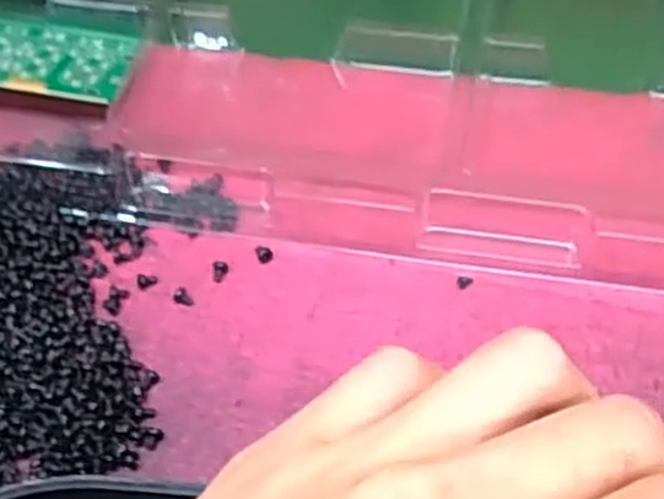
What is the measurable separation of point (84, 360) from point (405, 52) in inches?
6.49

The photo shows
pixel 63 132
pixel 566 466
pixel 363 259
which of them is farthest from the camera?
pixel 63 132

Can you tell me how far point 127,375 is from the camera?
27.5 cm

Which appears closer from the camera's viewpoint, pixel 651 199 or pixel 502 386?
pixel 502 386

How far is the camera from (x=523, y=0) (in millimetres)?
402

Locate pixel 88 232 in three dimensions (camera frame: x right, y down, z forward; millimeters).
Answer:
(-82, -6, 310)

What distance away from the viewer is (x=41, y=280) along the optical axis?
294mm

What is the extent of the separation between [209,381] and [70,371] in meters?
0.042

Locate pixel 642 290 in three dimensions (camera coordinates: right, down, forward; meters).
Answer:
(0.097, 0.013, 0.296)

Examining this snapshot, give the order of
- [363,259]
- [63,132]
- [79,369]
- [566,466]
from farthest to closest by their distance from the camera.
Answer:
[63,132] > [363,259] > [79,369] > [566,466]

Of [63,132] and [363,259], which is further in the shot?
[63,132]

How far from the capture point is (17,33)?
35.8 centimetres

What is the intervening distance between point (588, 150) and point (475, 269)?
0.216 feet

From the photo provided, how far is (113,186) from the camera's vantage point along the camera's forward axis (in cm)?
32.0

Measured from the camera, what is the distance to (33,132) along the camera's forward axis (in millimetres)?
339

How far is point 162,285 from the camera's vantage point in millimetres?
300

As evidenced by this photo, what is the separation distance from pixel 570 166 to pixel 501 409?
179 millimetres

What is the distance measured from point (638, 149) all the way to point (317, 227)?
11.6 cm

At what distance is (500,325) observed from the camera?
0.289 m

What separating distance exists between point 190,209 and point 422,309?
8.7 centimetres

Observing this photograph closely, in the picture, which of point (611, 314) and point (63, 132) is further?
point (63, 132)

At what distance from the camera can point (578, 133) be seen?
0.337m

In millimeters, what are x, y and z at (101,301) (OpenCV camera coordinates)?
(-75, 17, 294)
